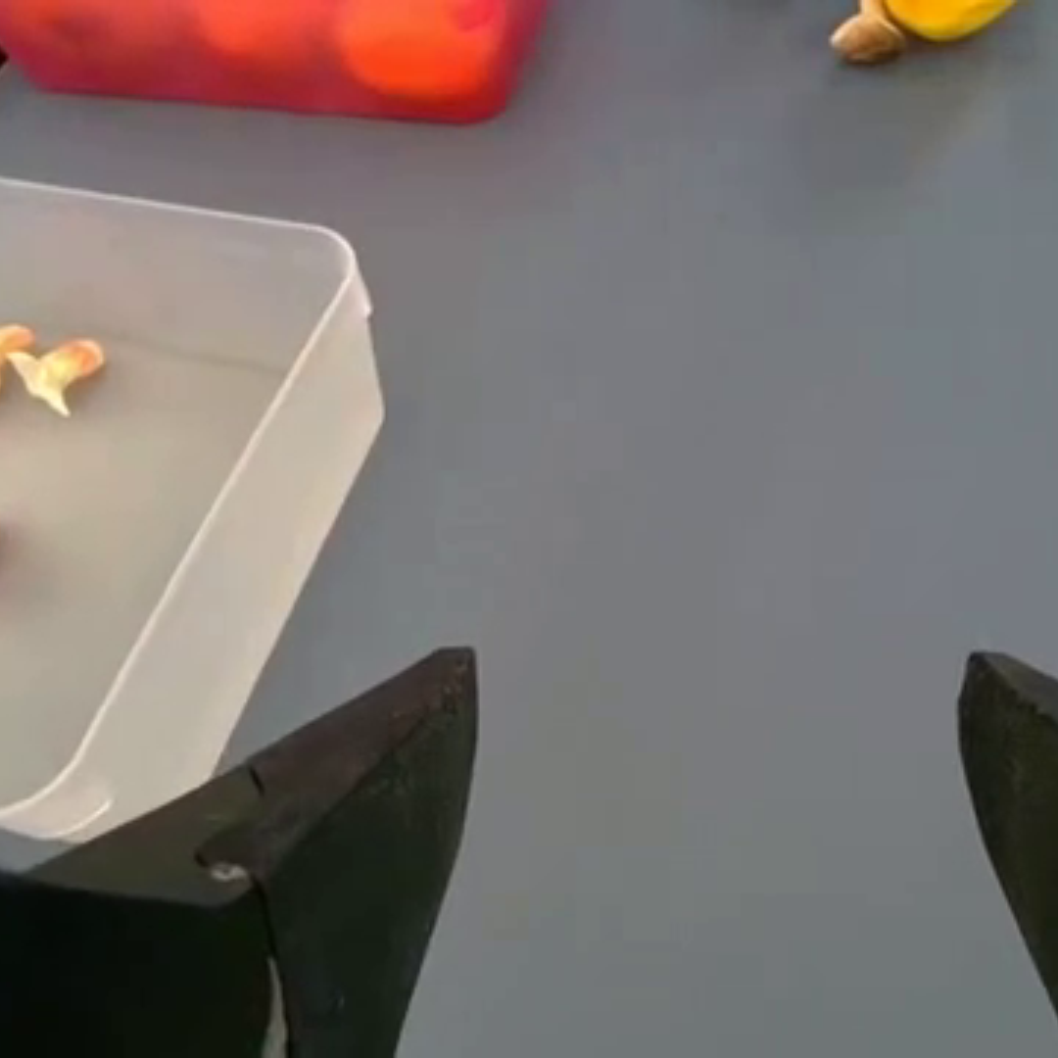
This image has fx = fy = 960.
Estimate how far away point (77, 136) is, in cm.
42.6
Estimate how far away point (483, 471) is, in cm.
32.2
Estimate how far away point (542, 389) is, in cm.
33.9
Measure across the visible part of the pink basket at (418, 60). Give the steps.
True span ≈ 23.3 cm
Edges: (13, 61), (521, 61)
Span in pixels = 521 − 13 = 508 px
